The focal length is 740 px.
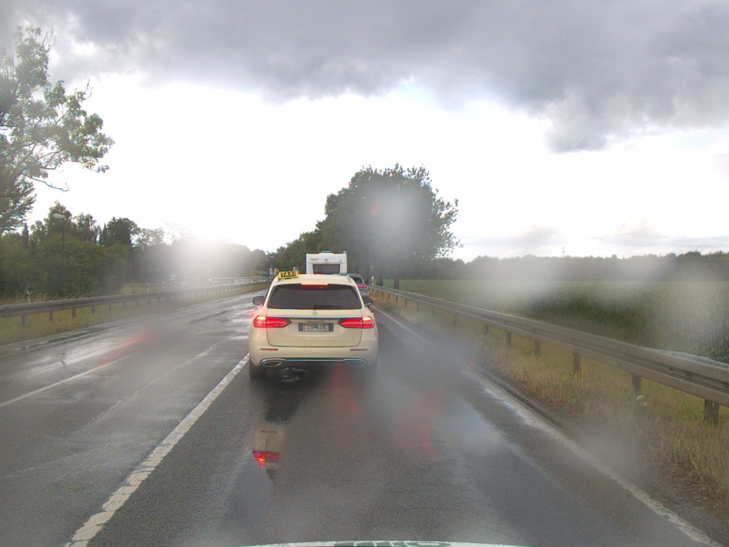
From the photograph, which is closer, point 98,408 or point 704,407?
point 704,407

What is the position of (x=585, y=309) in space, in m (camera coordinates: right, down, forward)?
(9.48, 1.46, 31.74)

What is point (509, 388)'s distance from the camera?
10051 mm

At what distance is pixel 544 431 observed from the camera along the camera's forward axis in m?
7.13

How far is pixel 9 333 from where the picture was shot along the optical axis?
1814cm

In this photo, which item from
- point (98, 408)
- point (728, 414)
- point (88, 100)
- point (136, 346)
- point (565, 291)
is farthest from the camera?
point (565, 291)

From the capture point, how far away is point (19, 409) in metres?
8.30

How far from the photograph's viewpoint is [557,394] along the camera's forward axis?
29.4 feet

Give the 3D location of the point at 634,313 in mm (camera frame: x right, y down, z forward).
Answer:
(9564, 1360, 26271)

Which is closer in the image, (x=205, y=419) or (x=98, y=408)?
(x=205, y=419)

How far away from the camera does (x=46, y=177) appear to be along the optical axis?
26.2 meters

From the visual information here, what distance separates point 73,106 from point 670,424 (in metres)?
29.3

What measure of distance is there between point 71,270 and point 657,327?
48138 millimetres

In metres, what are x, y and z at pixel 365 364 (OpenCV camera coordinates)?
(0.01, 1.14, 9.60)

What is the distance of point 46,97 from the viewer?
26514 millimetres

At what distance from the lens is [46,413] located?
8.15 meters

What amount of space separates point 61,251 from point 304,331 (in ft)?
183

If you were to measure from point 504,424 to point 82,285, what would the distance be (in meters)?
58.4

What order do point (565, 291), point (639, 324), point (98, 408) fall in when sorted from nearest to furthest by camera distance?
1. point (98, 408)
2. point (639, 324)
3. point (565, 291)

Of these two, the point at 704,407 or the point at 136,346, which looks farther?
the point at 136,346

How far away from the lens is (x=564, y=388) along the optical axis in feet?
29.0

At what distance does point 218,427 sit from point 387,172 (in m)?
59.6

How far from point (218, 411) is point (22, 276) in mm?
49966
